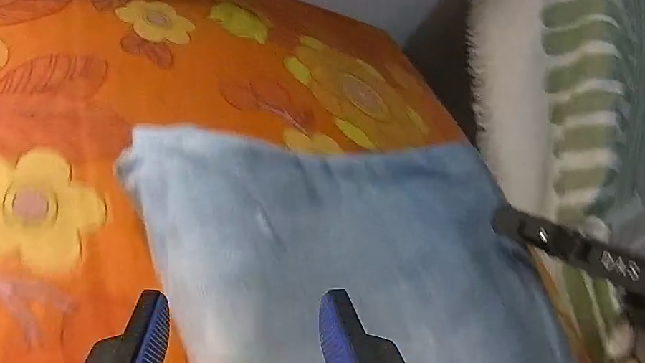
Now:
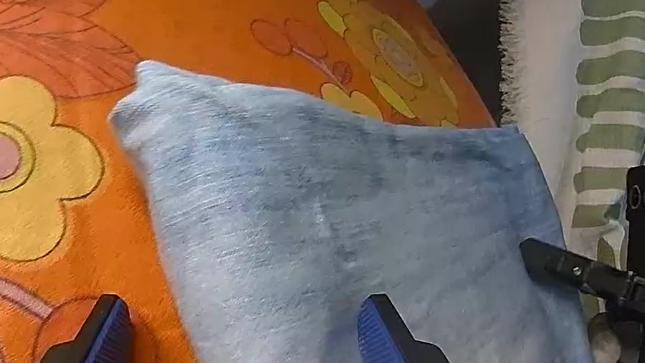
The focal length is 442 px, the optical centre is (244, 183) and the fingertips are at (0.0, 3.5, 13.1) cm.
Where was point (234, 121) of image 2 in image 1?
[195, 169]
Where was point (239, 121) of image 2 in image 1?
[199, 169]
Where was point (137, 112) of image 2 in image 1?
[127, 169]
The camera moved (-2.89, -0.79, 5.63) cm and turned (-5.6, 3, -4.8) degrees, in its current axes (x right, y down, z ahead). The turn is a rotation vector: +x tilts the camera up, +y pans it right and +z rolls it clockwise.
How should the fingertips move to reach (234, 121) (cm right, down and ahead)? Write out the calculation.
Match in image 1: (195, 169)
Lens distortion: small
Without the rotation = (195, 169) rotated by (5.6, -3, 4.8) degrees = (174, 120)
Shift in x = 174 − 234 = -60 px
Pixels from centre = 174 − 244 = -70 px
Depth = (focal length × move right − pixels from centre × move ahead) / shift = (442 × (-2.89) − (-70) × 5.63) / (-60) = (-1277.38 − (-394.1)) / (-60) = -883.28 / (-60) = 14.7 cm
Right of the camera = (x − centre x) × depth / focal length = (234 − 244) × 14.7 / 442 = -0.3 cm
Down from the camera = (y − centre y) × depth / focal length = (121 − 183) × 14.7 / 442 = -2.1 cm
Offset = (right, down, depth) − fingertips = (-0.3, -2.1, 14.7) − (0.0, 3.5, 13.1) = (-0.3, -5.6, 1.6) cm
Between the fingers? no
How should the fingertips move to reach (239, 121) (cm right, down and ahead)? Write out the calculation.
Match in image 1: (199, 169)
Lens distortion: small
Without the rotation = (199, 169) rotated by (5.6, -3, 4.8) degrees = (178, 121)
Shift in x = 178 − 239 = -61 px
Pixels from centre = 178 − 244 = -66 px
Depth = (focal length × move right − pixels from centre × move ahead) / shift = (442 × (-2.89) − (-66) × 5.63) / (-61) = (-1277.38 − (-371.58)) / (-61) = -905.8 / (-61) = 14.8 cm
Right of the camera = (x − centre x) × depth / focal length = (239 − 244) × 14.8 / 442 = -0.2 cm
Down from the camera = (y − centre y) × depth / focal length = (121 − 183) × 14.8 / 442 = -2.1 cm
Offset = (right, down, depth) − fingertips = (-0.2, -2.1, 14.8) − (0.0, 3.5, 13.1) = (-0.2, -5.6, 1.7) cm
Between the fingers? no
